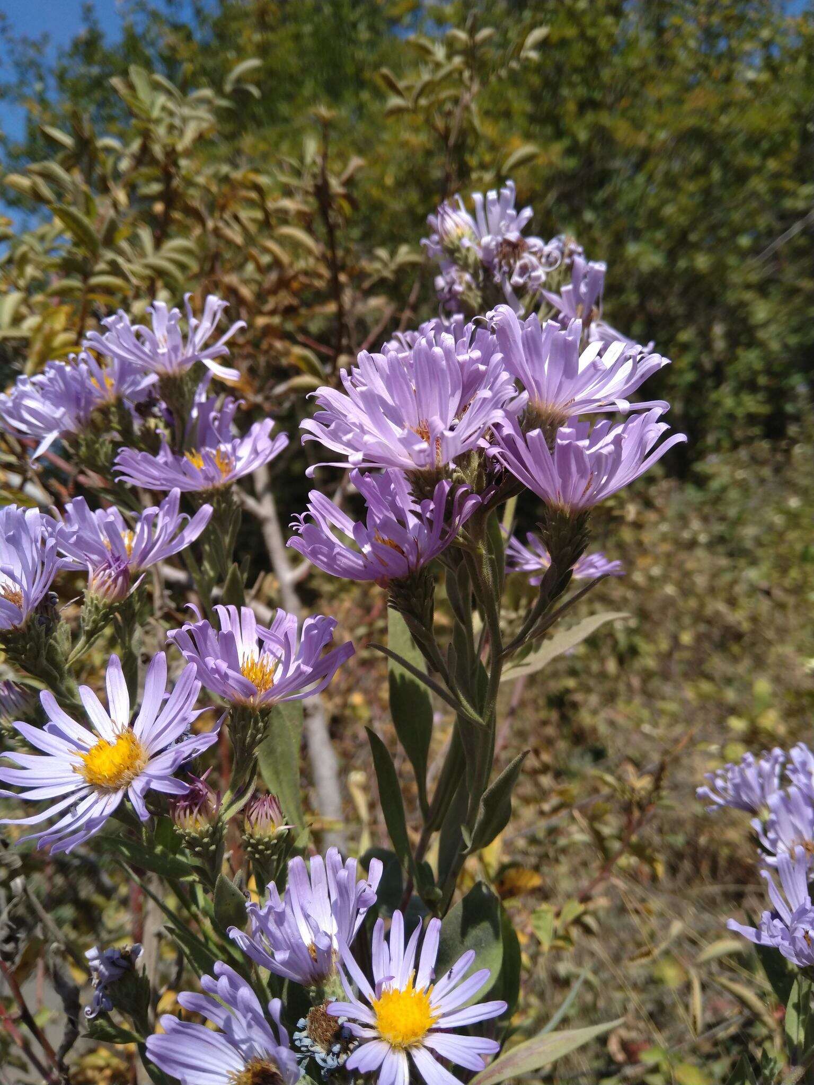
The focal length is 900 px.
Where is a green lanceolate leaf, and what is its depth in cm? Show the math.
Pixel: (409, 700)
Endpoints: (392, 608), (424, 812)
Size in the image = sqrt((424 - 392)^2 + (812 - 608)^2) = 206 px
Actual size ≈ 5.6 cm
Distance from the camera = focal length * actual size / size in the image = 900 * 5.6 / 206 = 24.5 cm
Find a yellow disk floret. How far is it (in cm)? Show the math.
Pixel: (404, 1015)
Endpoints: (386, 1040), (427, 987)
Size in the image = sqrt((427 - 386)^2 + (1040 - 987)^2) = 67 px
Actual size ≈ 1.3 cm
Distance from the camera = focal length * actual size / size in the image = 900 * 1.3 / 67 = 17.5 cm
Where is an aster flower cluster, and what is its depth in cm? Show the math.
Pixel: (486, 251)
Endpoints: (421, 242), (560, 260)
Size in the image = sqrt((560 - 421)^2 + (260 - 242)^2) = 140 px
Actual size ≈ 4.4 cm
Distance from the camera = focal length * actual size / size in the image = 900 * 4.4 / 140 = 28.3 cm
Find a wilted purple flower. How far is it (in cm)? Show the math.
Pixel: (414, 406)
Endpoints: (303, 436), (513, 382)
Size in the image = sqrt((513 - 303)^2 + (436 - 382)^2) = 217 px
Actual size ≈ 4.4 cm
Distance from the camera = focal length * actual size / size in the image = 900 * 4.4 / 217 = 18.2 cm
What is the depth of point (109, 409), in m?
0.263
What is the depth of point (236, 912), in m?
0.191
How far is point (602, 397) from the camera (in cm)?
19.4
